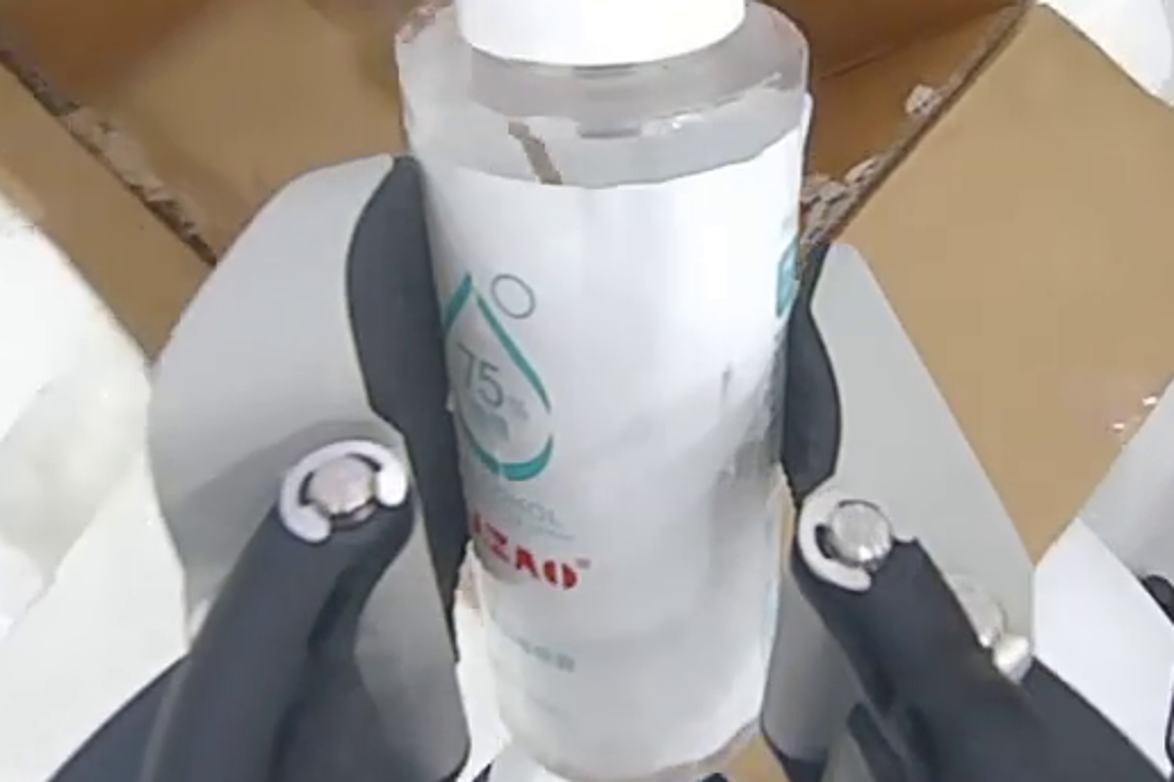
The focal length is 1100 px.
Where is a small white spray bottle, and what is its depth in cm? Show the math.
Location: (598, 99)
Edges: (406, 120), (804, 75)
Span in pixels = sqrt((804 - 406)**2 + (120 - 75)**2) = 401 px
True span ~ 3.8 cm
Distance from the camera = focal length * true span / span in pixels = 1100 * 3.8 / 401 = 10.4 cm
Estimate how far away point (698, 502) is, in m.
0.119
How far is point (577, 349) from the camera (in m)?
0.107
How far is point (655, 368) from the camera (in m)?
0.109
